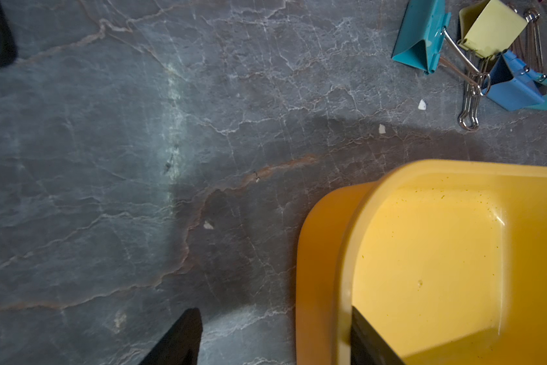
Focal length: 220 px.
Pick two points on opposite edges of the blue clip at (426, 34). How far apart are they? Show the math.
Real span ≈ 3.6 cm
Endpoints: (400, 26), (443, 39)
Span in pixels = √((443 − 400)² + (39 − 26)²) = 45 px
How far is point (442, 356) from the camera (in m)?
0.18
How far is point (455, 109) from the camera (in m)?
0.20
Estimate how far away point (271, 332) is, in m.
0.14
